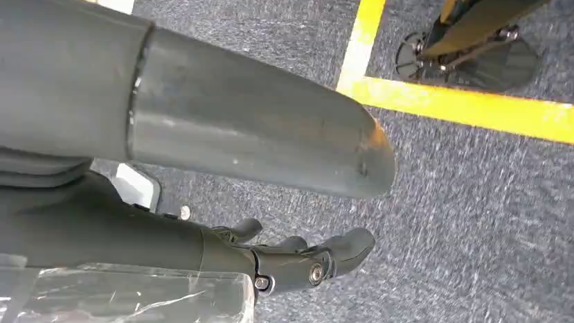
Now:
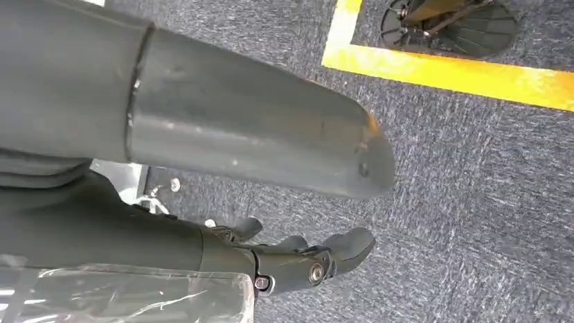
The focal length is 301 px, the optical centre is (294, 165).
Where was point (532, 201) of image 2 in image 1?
[565, 245]
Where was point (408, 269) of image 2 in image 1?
[428, 313]
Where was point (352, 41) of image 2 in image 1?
[366, 74]
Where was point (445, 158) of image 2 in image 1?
[465, 195]
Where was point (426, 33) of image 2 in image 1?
[442, 67]
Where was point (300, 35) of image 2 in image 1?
[313, 66]
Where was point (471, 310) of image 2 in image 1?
out of view
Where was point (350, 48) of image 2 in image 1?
[364, 80]
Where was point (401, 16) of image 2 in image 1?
[416, 51]
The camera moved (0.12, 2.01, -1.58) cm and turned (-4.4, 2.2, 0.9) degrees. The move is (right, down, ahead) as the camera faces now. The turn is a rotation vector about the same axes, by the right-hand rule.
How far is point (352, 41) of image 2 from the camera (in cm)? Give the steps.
In image 1: (366, 74)
Lens distortion: small
Without the rotation = (366, 74) rotated by (4.4, -2.2, -0.9) degrees = (354, 48)
Parallax in y = 48 − 41 = 7 px, too small to triangulate
Estimated depth ≈ 61.9 cm
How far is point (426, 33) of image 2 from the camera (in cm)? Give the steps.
In image 1: (442, 67)
Lens distortion: small
Without the rotation = (442, 67) rotated by (4.4, -2.2, -0.9) degrees = (430, 40)
Parallax in y = 40 − 33 = 7 px, too small to triangulate
Estimated depth ≈ 49.6 cm
